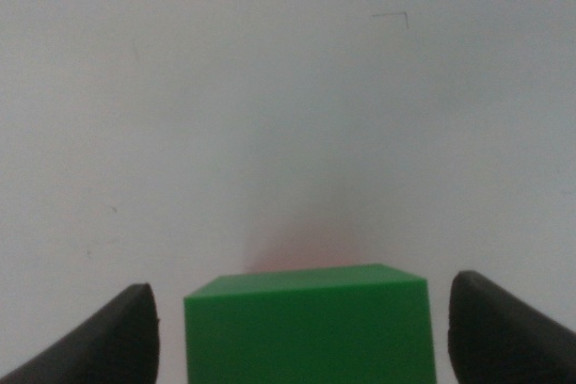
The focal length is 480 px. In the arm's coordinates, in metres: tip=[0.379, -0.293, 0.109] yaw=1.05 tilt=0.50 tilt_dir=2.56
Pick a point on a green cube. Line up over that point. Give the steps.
Green cube: pixel (328, 325)
Spot straight below the gripper: (313, 310)
Offset right in the picture ≈ 0.002 m
Offset up in the picture ≈ -0.002 m
Picture right, in the arm's axes = (cos(yaw), sin(yaw)) = (cos(1.05), sin(1.05)) = (0.498, 0.867)
Picture up, in the arm's axes = (-sin(yaw), cos(yaw)) = (-0.867, 0.498)
Move = offset right × picture right + offset up × picture up = 0.002 × (0.498, 0.867) + (-0.002) × (-0.867, 0.498) = (0.003, 0.001) m
New position = tip + move = (0.379, -0.293) + (0.003, 0.001) = (0.382, -0.292) m
Length of the move = √(0.003² + 0.001²) = 0.003 m
Lined up to begin with (within 0.02 m)? 0.003 < 0.02, so yes
